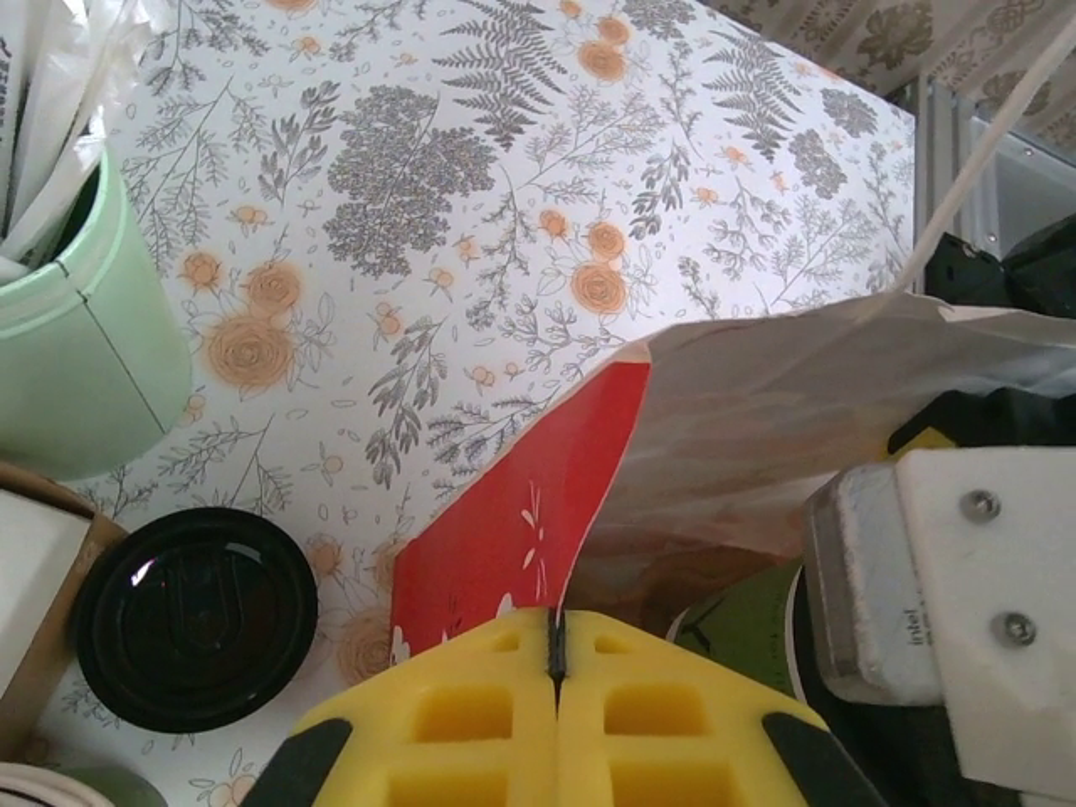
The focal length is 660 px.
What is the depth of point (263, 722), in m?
0.295
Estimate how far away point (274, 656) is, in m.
0.282
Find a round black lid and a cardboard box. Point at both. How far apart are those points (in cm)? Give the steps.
Round black lid: pixel (195, 617), depth ≈ 28.5 cm
Cardboard box: pixel (51, 651), depth ≈ 25.2 cm
Gap in the image plane ≈ 3.9 cm
Depth gap = 28.5 - 25.2 = 3.3 cm
Total distance = √(gap in the image plane² + depth gap²) = √(3.9² + 3.3²) = 5.1 cm
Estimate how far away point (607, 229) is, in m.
0.463
